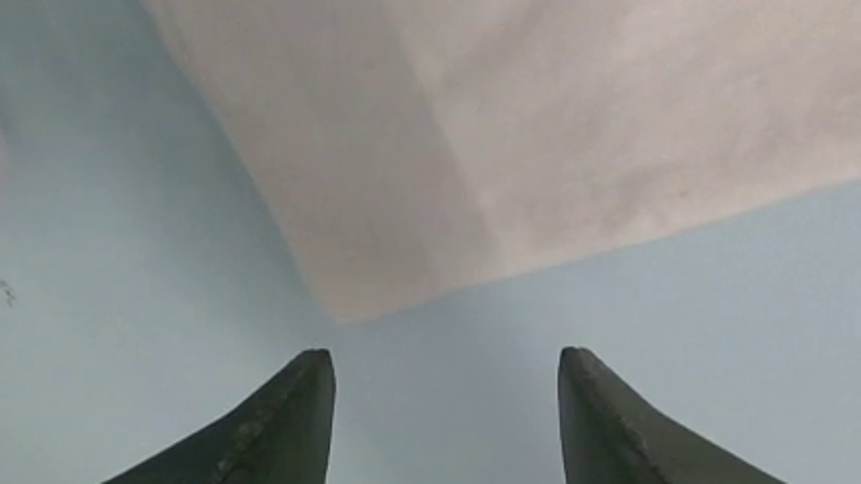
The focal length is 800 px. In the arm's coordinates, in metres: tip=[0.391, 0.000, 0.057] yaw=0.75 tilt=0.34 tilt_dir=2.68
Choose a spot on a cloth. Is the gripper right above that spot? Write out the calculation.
Cloth: pixel (501, 27)
Where the gripper would land: (467, 251)
Error right in the picture ≈ 0.007 m
Error up in the picture ≈ 0.052 m
Picture right, in the arm's axes = (cos(yaw), sin(yaw)) = (cos(0.75), sin(0.75)) = (0.732, 0.682)
Picture up, in the arm's axes = (-sin(yaw), cos(yaw)) = (-0.682, 0.732)
Move = error right * picture right + error up * picture up = 0.007 * (0.732, 0.682) + 0.052 * (-0.682, 0.732) = (-0.030, 0.043) m
New position = tip + move = (0.391, 0.000) + (-0.030, 0.043) = (0.361, 0.043) m
Distance to move = sqrt((-0.030)^2 + 0.043^2) = 0.052 m
Lined up (within 0.02 m)? 0.052 >= 0.02, so no
